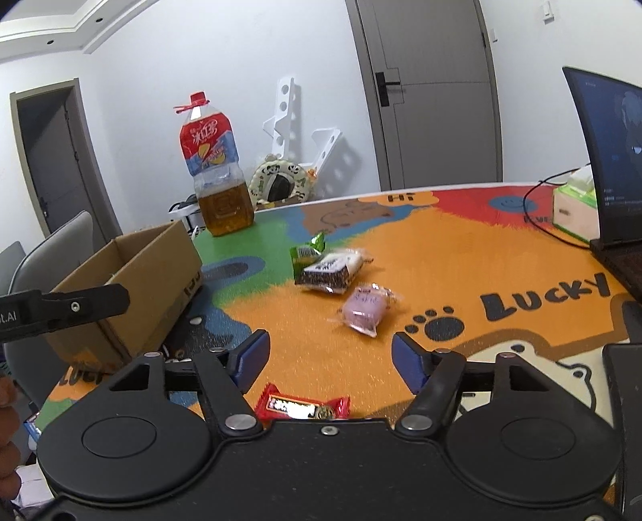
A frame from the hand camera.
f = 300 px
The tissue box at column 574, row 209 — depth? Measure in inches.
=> 11.9
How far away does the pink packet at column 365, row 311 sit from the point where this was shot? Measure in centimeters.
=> 25.4
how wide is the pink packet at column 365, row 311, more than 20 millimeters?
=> Yep.
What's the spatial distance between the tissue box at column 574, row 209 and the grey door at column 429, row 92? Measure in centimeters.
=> 164.4
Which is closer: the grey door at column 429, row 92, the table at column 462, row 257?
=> table
